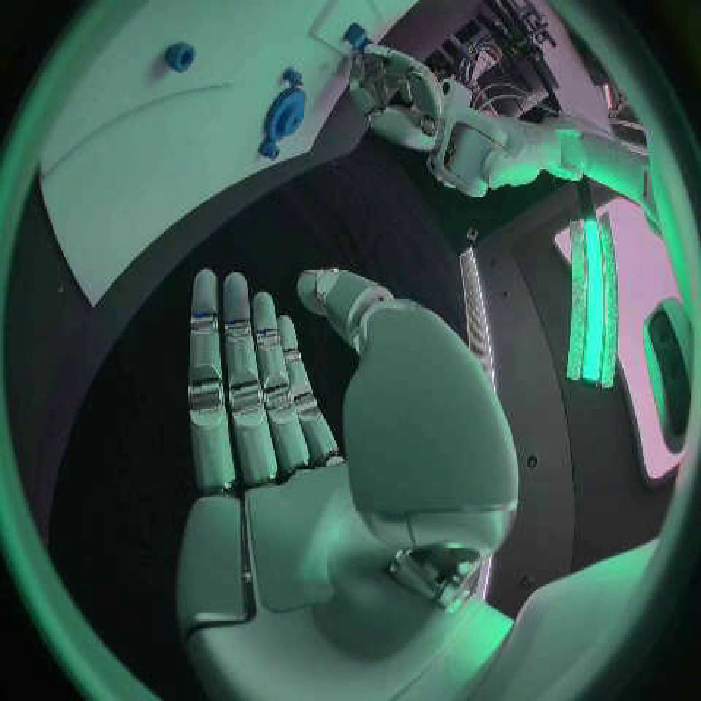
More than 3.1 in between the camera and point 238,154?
yes
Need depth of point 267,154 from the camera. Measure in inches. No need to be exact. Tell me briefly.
Somewhere near 7 in.
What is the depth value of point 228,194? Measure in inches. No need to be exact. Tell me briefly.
Approximately 8 in.
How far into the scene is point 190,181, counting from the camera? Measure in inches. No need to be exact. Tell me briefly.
Close to 5 in.
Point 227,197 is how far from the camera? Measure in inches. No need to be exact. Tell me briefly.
Around 8 in.
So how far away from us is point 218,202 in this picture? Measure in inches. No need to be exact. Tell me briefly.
About 7 in.
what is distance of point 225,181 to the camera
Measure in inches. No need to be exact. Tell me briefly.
Maybe 7 in.
